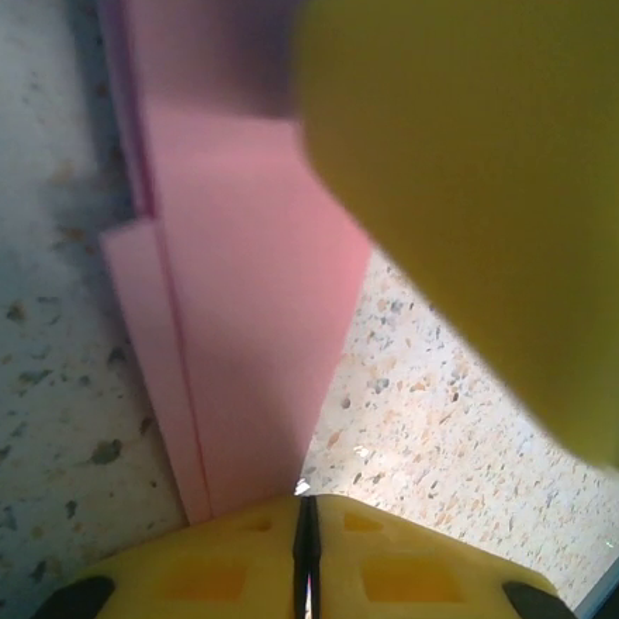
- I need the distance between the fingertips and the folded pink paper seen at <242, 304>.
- 4 cm.
